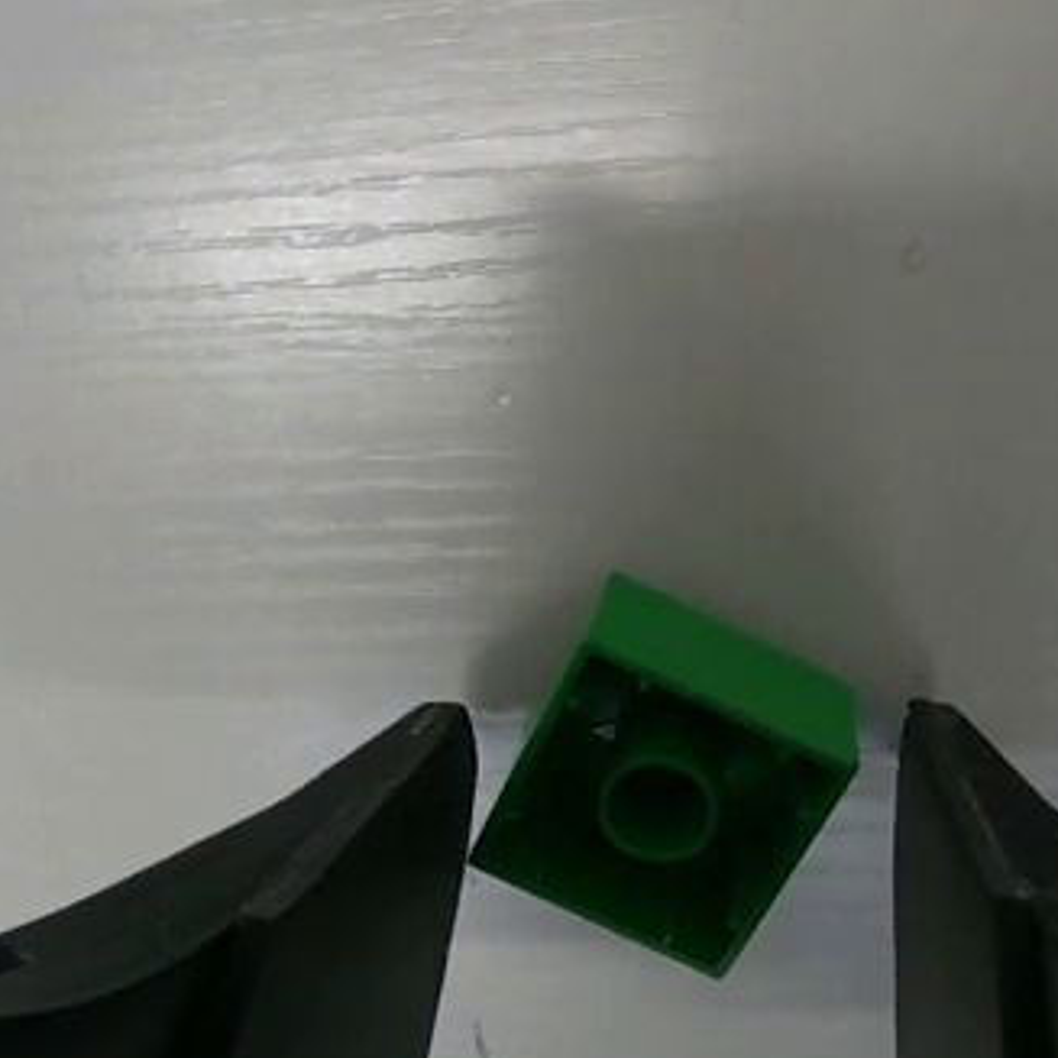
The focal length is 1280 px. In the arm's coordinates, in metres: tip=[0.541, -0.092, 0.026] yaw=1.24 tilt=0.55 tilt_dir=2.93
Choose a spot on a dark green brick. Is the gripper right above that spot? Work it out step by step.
Dark green brick: at (687, 758)
Spot straight below the gripper: (640, 742)
Gap right in the picture ≈ 0.007 m
Gap up in the picture ≈ 0.005 m
Picture right, in the arm's axes = (cos(yaw), sin(yaw)) = (cos(1.24), sin(1.24)) = (0.325, 0.946)
Picture up, in the arm's axes = (-sin(yaw), cos(yaw)) = (-0.946, 0.325)
Move = gap right × picture right + gap up × picture up = 0.007 × (0.325, 0.946) + 0.005 × (-0.946, 0.325) = (-0.002, 0.008) m
New position = tip + move = (0.541, -0.092) + (-0.002, 0.008) = (0.539, -0.084) m
Length of the move = √((-0.002)² + 0.008²) = 0.008 m
Lined up (within 0.02 m)? 0.008 < 0.02, so yes
